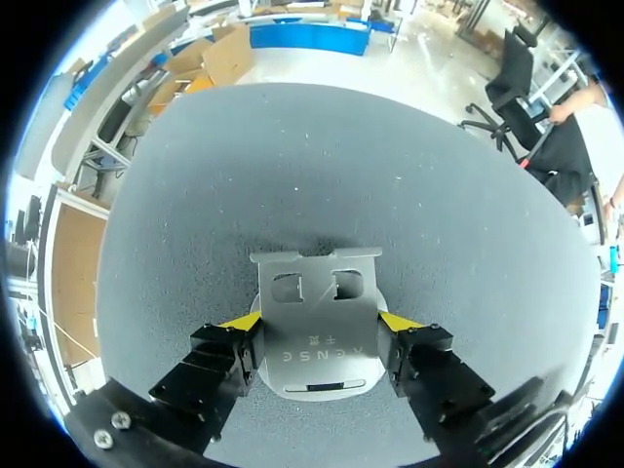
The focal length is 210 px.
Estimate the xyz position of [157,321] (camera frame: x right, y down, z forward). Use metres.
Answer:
(-0.122, 0.060, 0.108)

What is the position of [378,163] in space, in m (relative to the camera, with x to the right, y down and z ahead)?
(0.041, -0.056, 0.135)

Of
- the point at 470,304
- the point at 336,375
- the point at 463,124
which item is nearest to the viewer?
the point at 336,375

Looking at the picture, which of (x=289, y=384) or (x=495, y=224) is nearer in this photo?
(x=289, y=384)

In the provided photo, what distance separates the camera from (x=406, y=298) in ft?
0.391

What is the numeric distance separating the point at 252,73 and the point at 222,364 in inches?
67.88

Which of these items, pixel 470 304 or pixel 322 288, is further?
pixel 470 304

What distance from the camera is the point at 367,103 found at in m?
0.147

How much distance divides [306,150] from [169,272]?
131 millimetres

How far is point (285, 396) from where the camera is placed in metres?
0.091

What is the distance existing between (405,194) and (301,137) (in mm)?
84

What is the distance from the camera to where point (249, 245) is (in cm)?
12.1

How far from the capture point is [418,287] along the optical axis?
0.121 m

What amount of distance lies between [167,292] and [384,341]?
143 mm

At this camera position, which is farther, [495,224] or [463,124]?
[463,124]

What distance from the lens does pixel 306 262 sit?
10.1 centimetres

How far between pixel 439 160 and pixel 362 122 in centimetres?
7.0

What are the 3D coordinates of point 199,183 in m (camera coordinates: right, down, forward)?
(-0.090, -0.042, 0.128)

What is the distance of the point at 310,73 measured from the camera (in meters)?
1.089

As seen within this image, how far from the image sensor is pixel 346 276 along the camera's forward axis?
0.336 ft

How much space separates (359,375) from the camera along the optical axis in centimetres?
9.1

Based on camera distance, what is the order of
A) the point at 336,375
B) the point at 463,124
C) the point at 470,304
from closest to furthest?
the point at 336,375
the point at 470,304
the point at 463,124

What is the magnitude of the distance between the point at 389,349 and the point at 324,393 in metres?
0.046
